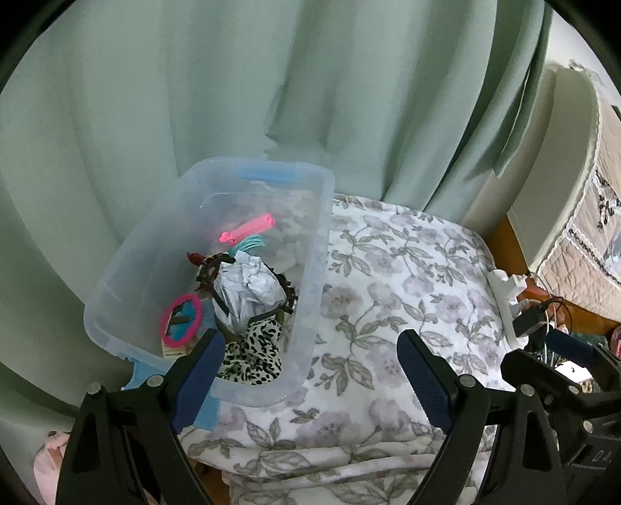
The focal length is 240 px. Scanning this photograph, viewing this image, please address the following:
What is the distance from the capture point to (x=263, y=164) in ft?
1.052

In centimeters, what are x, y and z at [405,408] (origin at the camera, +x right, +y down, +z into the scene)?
(12.9, 19.1, 26.2)

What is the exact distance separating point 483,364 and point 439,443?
0.526ft

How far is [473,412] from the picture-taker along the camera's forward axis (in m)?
0.051

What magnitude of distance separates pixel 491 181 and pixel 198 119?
655 mm

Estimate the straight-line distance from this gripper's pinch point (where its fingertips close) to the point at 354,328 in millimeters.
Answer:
228

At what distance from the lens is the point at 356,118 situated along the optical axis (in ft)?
1.250

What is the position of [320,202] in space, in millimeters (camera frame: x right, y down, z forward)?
(12, -73, 263)

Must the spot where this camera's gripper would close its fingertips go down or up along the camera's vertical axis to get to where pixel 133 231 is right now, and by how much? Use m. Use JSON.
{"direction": "up", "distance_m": 0.074}

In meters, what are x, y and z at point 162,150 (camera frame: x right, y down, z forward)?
(-0.221, -0.174, 0.278)

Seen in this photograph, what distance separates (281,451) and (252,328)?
155 mm

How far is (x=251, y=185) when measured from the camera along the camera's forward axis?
34.4cm

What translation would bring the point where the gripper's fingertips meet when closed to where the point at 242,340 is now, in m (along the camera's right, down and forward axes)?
(-0.062, 0.034, 0.080)

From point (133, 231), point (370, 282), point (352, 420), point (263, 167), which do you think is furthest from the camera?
point (370, 282)

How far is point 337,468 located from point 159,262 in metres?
0.310

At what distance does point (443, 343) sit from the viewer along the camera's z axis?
0.329m

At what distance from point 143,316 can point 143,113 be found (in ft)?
0.854

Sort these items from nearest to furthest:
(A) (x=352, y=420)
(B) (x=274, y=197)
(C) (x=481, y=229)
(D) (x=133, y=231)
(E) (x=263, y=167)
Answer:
(D) (x=133, y=231), (A) (x=352, y=420), (E) (x=263, y=167), (B) (x=274, y=197), (C) (x=481, y=229)

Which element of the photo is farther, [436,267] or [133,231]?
[436,267]

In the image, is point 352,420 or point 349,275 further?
point 349,275

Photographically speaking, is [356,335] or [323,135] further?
[323,135]

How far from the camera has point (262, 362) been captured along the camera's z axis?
7.73 inches

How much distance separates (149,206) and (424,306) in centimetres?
48.4

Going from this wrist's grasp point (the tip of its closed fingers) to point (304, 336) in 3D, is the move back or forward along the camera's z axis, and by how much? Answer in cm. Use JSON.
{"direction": "forward", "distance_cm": 2.9}

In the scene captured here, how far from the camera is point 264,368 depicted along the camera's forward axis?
0.194 meters

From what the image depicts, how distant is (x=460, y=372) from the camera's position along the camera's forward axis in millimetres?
295

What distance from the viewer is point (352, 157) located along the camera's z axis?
462 mm
